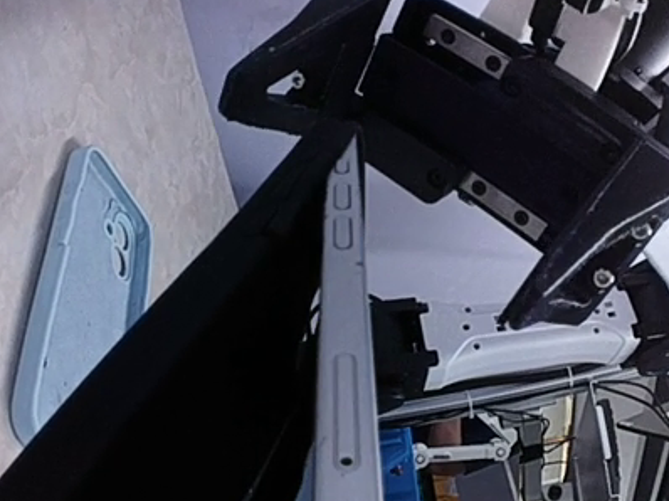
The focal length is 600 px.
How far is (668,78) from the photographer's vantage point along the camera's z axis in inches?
9.21

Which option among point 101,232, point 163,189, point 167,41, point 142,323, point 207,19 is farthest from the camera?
point 207,19

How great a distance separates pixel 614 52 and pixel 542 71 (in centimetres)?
3.2

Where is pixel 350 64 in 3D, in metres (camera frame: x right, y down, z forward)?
(0.005, -0.065, 0.200)

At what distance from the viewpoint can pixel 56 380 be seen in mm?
214

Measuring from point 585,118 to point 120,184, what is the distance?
0.743 ft

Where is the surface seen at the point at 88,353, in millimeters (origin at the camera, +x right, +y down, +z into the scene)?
(-108, 44, 243)

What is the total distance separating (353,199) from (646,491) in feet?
19.02

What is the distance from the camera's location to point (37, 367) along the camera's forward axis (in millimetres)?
197

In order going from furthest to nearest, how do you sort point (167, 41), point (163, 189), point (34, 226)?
point (167, 41)
point (163, 189)
point (34, 226)

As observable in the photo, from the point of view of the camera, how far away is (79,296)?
0.25m

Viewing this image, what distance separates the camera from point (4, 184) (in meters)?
0.21

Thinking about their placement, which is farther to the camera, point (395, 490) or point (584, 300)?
point (395, 490)

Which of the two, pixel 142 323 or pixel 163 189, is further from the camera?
pixel 163 189

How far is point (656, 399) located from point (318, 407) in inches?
34.37

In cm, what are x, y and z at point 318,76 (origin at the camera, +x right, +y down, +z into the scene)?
(-0.5, -5.6, 18.6)

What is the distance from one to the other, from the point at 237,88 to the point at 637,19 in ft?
0.45

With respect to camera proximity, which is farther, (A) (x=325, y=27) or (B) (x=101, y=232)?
(B) (x=101, y=232)

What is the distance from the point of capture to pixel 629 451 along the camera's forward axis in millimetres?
4794

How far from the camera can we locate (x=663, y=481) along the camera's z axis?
13.908 feet

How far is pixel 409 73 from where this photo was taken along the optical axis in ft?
0.69

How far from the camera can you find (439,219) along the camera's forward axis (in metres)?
0.70

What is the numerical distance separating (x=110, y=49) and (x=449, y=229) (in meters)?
0.47
